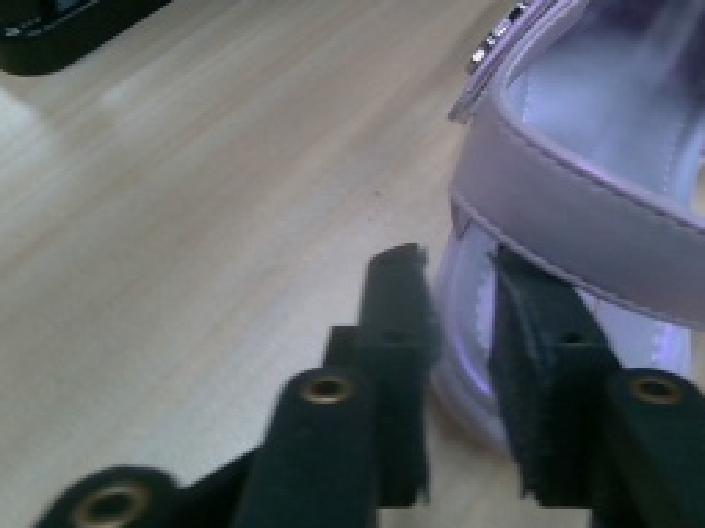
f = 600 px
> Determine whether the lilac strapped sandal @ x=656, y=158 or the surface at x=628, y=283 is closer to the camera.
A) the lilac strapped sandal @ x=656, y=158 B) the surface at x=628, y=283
B
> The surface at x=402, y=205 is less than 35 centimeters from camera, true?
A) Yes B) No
A
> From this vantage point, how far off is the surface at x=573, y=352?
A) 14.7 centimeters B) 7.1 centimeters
B
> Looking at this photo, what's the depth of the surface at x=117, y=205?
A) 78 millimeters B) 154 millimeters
B
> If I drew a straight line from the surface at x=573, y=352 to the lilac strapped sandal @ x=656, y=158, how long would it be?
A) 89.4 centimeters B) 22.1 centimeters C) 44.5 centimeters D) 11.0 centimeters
D
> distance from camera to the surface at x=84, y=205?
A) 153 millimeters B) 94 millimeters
A
